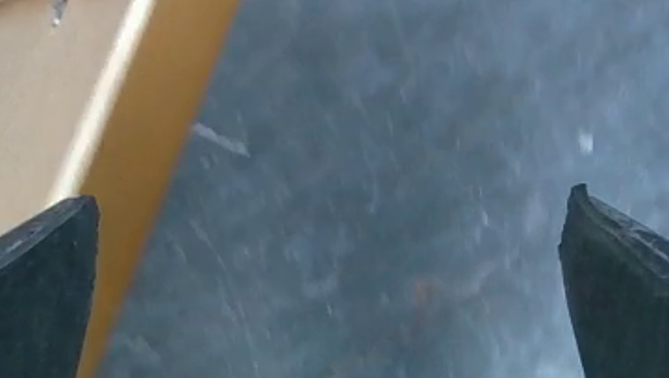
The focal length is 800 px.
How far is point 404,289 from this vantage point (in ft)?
1.526

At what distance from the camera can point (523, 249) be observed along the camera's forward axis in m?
0.454

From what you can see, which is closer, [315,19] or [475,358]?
[475,358]

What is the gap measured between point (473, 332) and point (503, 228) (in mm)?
60

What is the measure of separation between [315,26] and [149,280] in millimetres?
188

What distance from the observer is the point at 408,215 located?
18.49 inches

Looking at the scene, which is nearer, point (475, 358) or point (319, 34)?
point (475, 358)

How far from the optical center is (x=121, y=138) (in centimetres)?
18.0

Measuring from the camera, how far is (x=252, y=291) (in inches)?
19.05

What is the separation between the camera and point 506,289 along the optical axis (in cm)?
45.3

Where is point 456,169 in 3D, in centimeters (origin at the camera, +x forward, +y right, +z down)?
(46.7, 7.1, -1.2)

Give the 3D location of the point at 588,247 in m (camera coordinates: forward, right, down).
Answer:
(0.133, 0.042, 0.009)

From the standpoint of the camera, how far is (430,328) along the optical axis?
0.459 metres

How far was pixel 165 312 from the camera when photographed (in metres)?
0.494

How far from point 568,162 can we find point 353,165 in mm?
124

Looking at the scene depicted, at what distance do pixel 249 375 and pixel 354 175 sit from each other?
0.433 feet

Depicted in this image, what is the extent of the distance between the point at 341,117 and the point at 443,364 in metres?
0.155

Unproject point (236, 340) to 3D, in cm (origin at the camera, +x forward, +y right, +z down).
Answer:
(48.2, -5.8, 8.8)

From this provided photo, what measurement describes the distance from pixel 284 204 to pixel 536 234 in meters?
0.148

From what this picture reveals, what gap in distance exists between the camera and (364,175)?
18.84 inches

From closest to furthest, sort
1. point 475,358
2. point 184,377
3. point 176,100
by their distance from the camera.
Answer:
point 176,100, point 475,358, point 184,377

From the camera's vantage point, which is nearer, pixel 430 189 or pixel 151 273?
pixel 430 189

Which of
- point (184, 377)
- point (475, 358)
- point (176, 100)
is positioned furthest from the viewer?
point (184, 377)
